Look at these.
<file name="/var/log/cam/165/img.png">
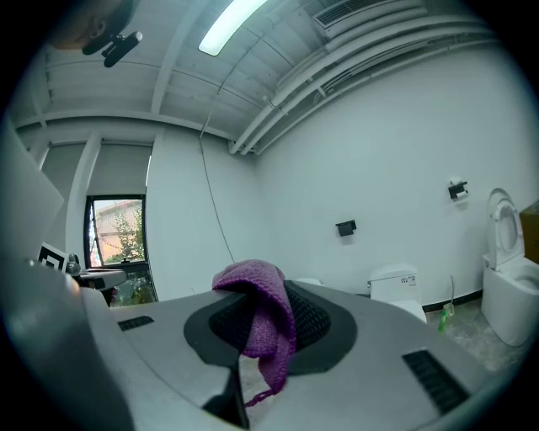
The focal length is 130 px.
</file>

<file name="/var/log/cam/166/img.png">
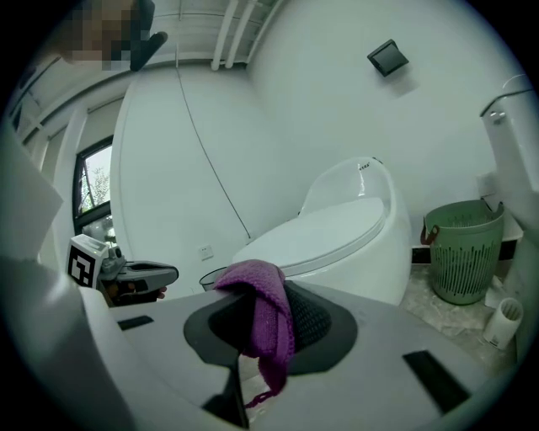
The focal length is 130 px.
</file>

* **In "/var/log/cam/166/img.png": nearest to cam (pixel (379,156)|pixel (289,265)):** pixel (289,265)
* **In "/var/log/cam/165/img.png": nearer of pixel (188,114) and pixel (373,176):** pixel (373,176)
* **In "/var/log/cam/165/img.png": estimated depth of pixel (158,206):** 1.03 meters
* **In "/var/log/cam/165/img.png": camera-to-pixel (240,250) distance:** 1.58 meters
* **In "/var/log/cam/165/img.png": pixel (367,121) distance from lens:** 0.99 meters
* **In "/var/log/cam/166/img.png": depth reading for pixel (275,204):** 1.10 meters
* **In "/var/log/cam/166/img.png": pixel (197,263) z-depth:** 0.78 meters
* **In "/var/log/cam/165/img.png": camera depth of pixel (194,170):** 1.41 meters
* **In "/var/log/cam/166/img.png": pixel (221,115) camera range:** 1.01 meters
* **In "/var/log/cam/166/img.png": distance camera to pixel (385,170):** 0.33 meters
